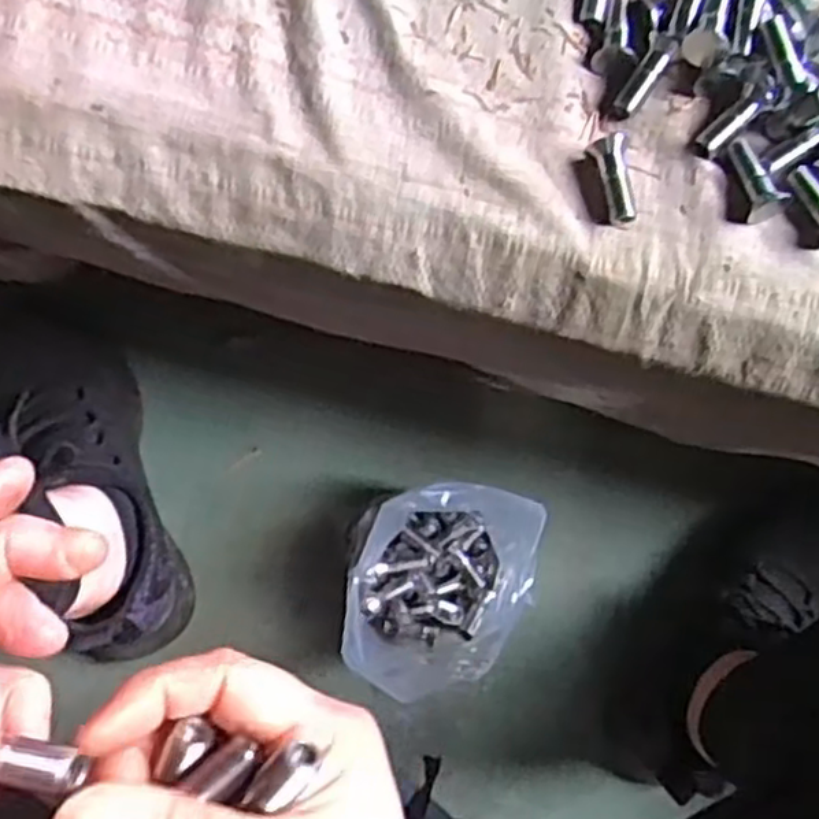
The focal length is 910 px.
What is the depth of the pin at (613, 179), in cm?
38.4
